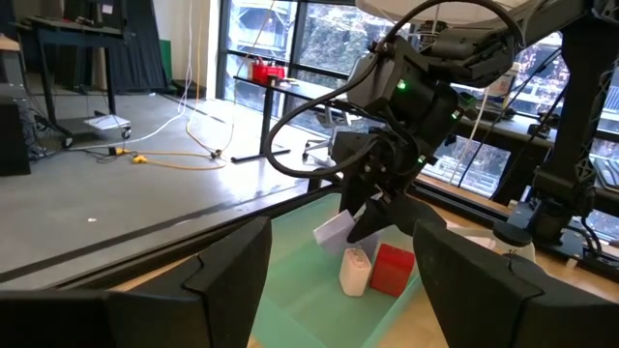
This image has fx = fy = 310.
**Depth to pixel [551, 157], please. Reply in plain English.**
The camera is separated from pixel [551, 157] by 0.540 meters.

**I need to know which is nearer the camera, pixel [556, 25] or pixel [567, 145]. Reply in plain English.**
Between pixel [556, 25] and pixel [567, 145], the one closer to the camera is pixel [556, 25].

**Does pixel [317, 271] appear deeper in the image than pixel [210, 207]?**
Nope

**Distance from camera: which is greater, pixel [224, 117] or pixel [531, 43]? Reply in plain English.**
Seen from the camera, of pixel [224, 117] and pixel [531, 43] the further one is pixel [224, 117].

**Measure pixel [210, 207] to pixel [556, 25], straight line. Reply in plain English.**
A straight line from pixel [210, 207] to pixel [556, 25] would be 2.095 meters long.

